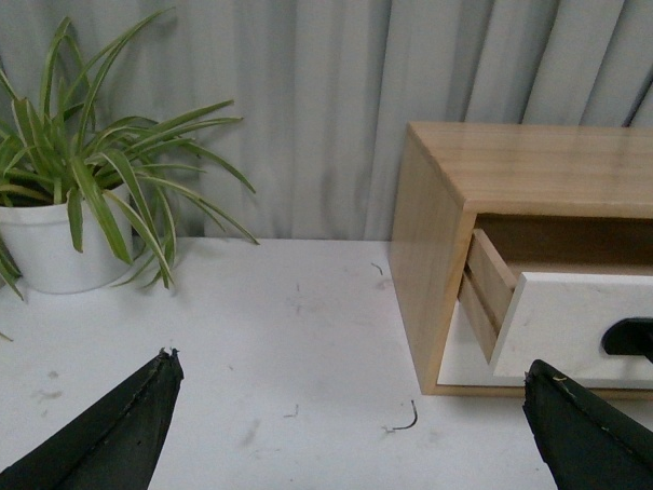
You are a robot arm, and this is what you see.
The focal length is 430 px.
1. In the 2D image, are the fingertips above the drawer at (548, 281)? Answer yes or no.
no
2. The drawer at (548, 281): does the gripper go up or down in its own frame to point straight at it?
down
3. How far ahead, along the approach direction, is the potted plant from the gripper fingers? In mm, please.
379
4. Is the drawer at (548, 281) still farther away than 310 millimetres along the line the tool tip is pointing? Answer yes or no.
no
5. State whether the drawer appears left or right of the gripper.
right
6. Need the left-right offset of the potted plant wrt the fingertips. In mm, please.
left: 211
